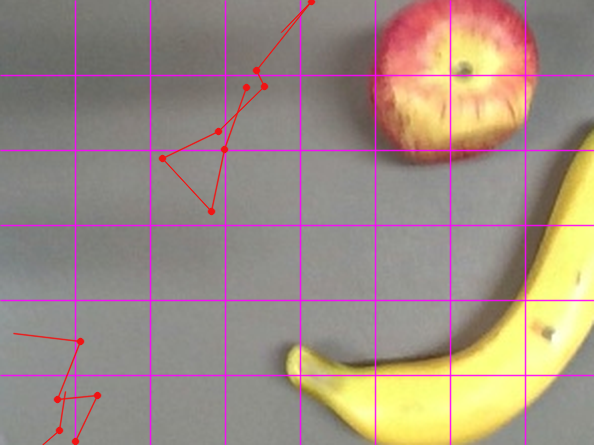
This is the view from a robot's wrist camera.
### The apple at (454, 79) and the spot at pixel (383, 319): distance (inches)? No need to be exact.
5 inches

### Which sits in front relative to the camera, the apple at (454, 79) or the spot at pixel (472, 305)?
the apple at (454, 79)

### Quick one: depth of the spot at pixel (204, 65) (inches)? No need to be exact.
14 inches

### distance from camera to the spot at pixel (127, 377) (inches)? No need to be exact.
14 inches

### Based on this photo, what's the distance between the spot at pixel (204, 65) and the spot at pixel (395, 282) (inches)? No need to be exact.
5 inches

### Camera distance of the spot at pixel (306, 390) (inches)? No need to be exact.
13 inches

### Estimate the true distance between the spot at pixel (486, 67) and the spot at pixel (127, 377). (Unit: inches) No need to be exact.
8 inches

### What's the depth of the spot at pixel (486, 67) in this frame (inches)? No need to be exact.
12 inches

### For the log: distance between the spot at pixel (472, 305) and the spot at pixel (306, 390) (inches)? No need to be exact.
3 inches

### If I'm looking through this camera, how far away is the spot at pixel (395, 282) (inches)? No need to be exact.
14 inches

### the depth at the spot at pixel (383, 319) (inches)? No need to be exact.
14 inches

